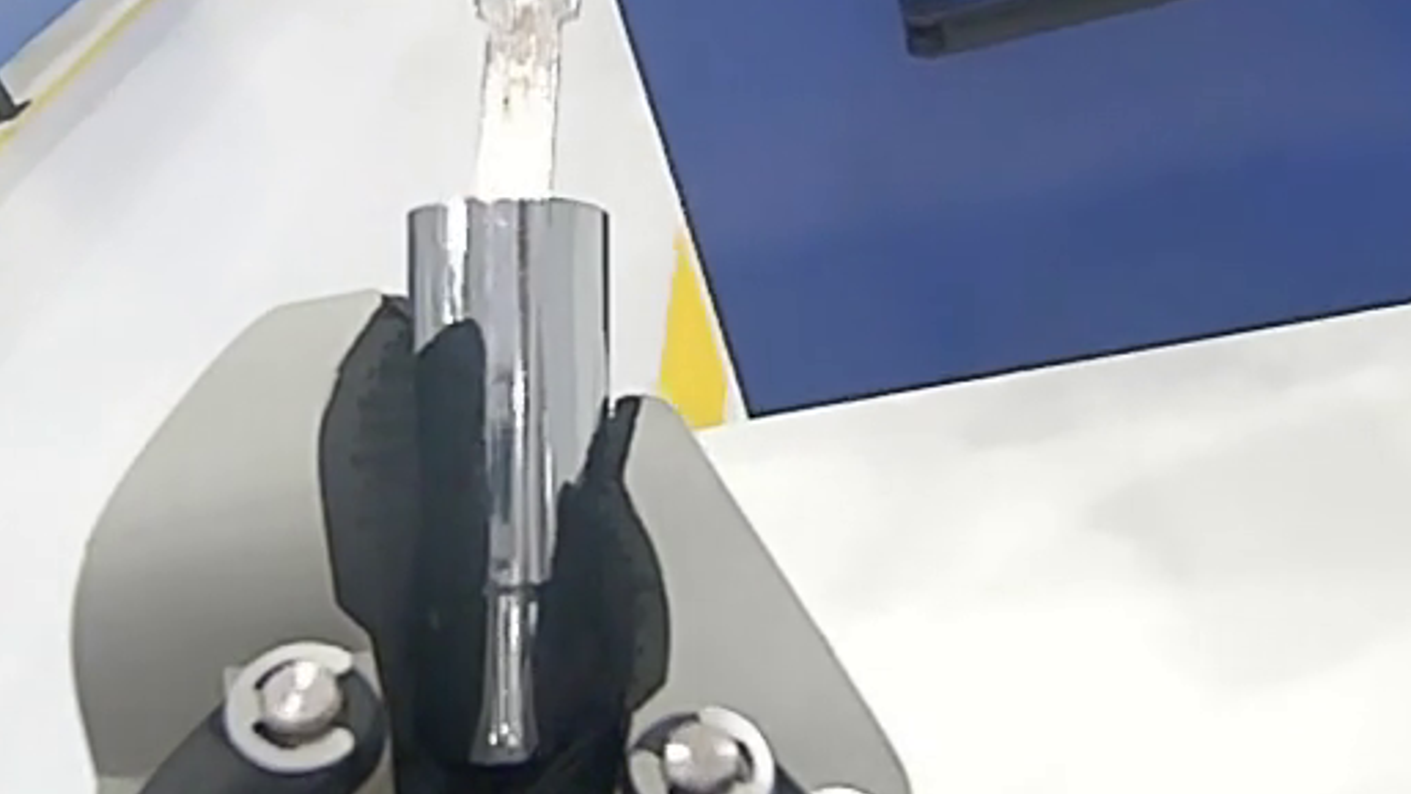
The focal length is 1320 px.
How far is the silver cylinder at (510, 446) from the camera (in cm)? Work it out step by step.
True size: about 4.9 cm
Opposite edges: (506, 202), (516, 759)
Apparent size = sqrt((516 - 506)^2 + (759 - 202)^2) = 557 px
Depth = focal length * true size / apparent size = 1320 * 4.9 / 557 = 11.6 cm
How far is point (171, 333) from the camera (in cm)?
250.5
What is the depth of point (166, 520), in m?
0.10
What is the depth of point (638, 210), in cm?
224.1
